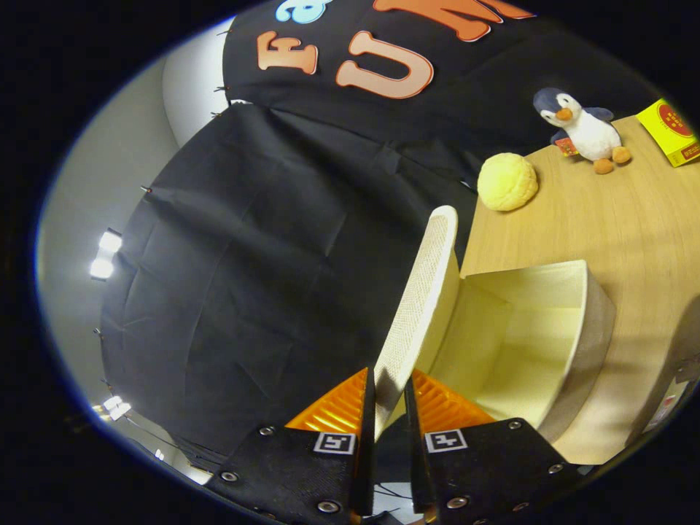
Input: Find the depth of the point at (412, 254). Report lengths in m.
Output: 0.992
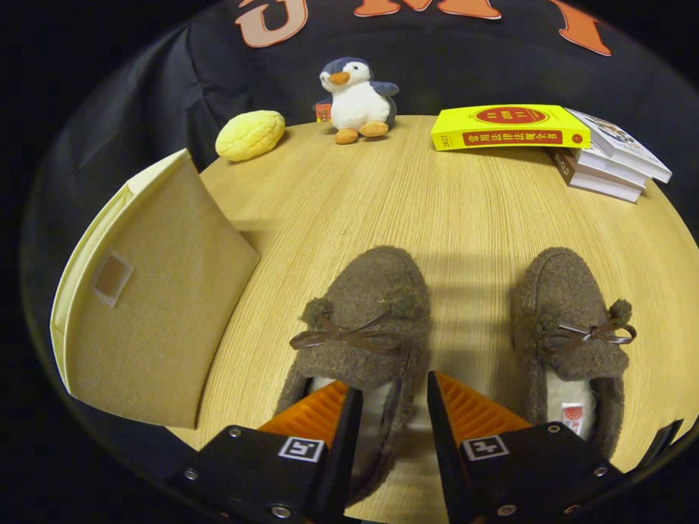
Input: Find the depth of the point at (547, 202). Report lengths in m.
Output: 0.255
